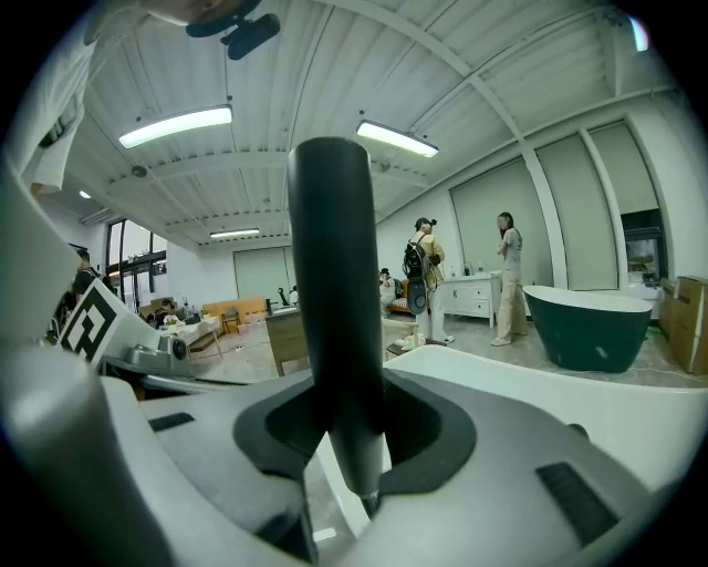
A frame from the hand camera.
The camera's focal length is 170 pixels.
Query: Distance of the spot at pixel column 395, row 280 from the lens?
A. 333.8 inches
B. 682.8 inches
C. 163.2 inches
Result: C. 163.2 inches
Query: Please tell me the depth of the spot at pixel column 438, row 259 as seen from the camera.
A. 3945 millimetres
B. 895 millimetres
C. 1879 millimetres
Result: C. 1879 millimetres
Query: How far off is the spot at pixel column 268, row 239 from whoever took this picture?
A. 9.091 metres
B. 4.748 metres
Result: B. 4.748 metres
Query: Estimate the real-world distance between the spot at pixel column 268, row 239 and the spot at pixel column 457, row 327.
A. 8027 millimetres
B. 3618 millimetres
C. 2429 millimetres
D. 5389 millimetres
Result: D. 5389 millimetres
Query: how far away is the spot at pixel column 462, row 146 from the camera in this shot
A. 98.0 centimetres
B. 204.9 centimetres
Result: B. 204.9 centimetres
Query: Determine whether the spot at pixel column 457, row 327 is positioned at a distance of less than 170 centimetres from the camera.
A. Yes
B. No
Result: B. No
